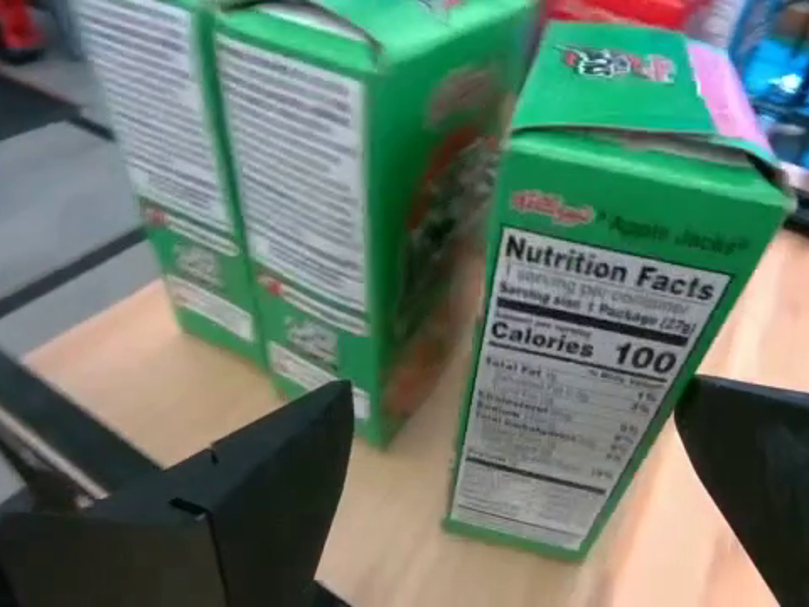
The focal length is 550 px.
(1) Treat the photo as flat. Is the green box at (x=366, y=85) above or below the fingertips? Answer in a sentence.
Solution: In the photo, the green box at (x=366, y=85) is above the fingertips.
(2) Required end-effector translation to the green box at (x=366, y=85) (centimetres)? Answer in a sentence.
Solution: For the tool tip to get to the green box at (x=366, y=85), move it 2.7 cm to the left, 6.0 cm up and 0.7 cm forward.
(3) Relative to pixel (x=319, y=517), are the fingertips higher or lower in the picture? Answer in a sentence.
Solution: The fingertips are higher in the picture.
